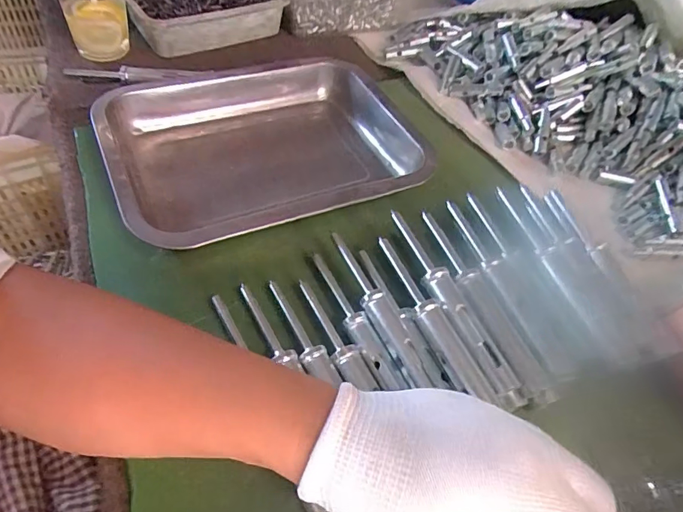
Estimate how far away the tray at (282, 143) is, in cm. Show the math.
Edges: (117, 208), (413, 127)
Actual size ≈ 26.3 cm
Size in pixels = √((413 - 117)² + (208 - 127)²) = 307 px
Focal length ≈ 450 px
Distance from the camera = focal length · actual size / size in pixels = 450 · 26.3 / 307 = 38.6 cm
